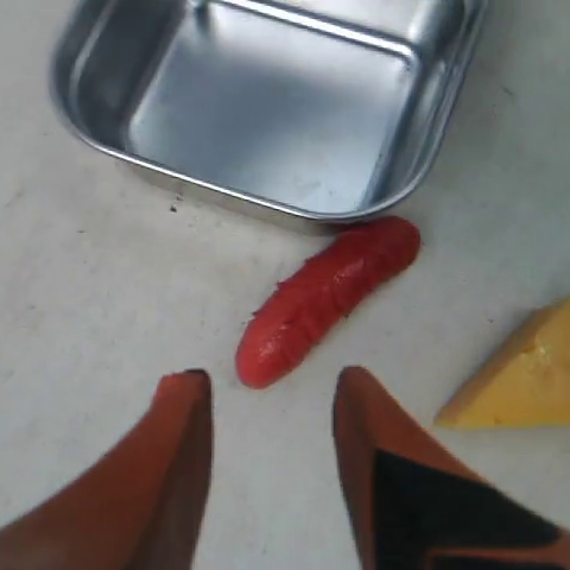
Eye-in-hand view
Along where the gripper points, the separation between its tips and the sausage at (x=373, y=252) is 12.1 cm.
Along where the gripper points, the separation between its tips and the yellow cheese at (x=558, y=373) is 8.3 cm.
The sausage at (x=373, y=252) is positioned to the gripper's right.
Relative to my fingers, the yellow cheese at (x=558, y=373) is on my right.
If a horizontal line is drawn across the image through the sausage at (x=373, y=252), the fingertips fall below it.
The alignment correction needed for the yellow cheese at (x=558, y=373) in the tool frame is 10.3 cm right and 4.1 cm down.
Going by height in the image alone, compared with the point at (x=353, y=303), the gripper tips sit lower.
